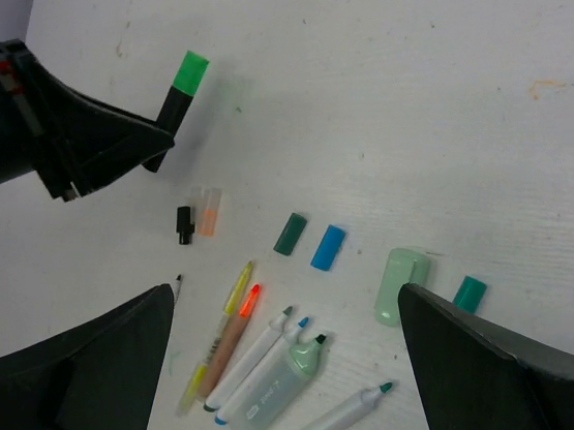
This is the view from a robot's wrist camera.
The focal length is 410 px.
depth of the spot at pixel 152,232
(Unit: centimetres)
39.6
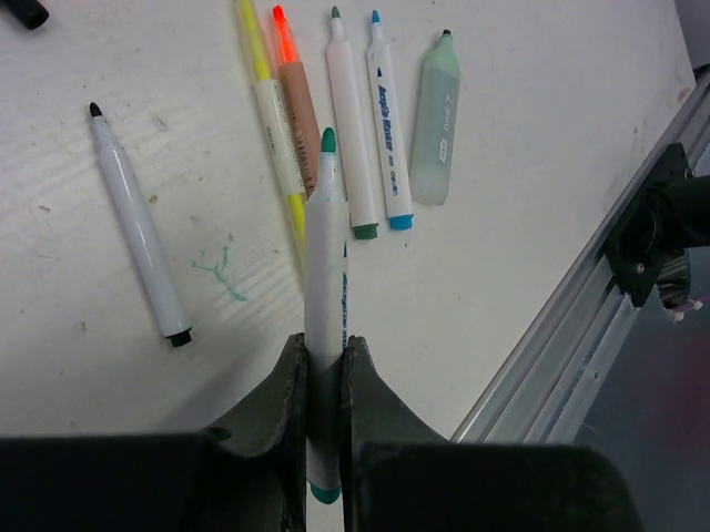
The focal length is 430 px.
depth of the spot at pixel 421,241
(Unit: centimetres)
23.6
